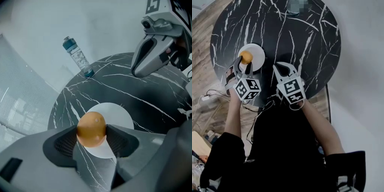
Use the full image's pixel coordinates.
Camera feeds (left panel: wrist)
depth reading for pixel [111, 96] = 20.2cm.
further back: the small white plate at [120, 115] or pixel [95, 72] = Pixel [95, 72].
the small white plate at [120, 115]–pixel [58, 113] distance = 32.4cm.
